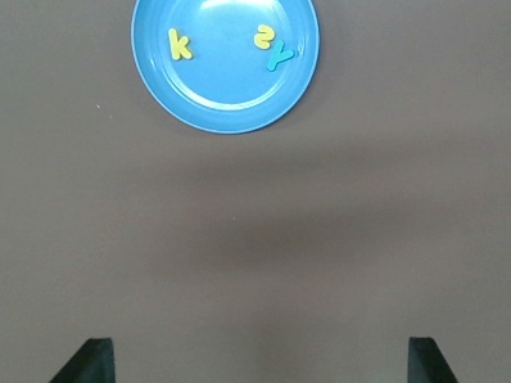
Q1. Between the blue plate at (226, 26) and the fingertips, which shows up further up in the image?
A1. The blue plate at (226, 26) is further up in the image.

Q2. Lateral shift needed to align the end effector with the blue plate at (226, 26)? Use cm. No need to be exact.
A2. Lining my fingers up with the blue plate at (226, 26) takes a sideways move of 6 centimeters to the left.

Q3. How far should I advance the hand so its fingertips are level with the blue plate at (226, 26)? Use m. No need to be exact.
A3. The along-axis distance from the fingertips to the blue plate at (226, 26) works out to 0.39 meters.

